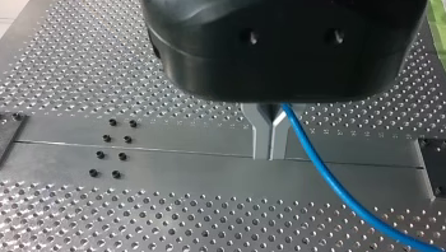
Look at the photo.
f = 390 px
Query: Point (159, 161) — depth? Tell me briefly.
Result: Along the camera's viewing axis, point (159, 161) is 535 mm out.
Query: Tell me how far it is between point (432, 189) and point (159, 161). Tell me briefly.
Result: The actual distance between point (432, 189) and point (159, 161) is close to 364 mm.
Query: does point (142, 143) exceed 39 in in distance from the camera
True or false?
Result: False
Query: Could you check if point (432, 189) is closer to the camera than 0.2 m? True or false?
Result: False
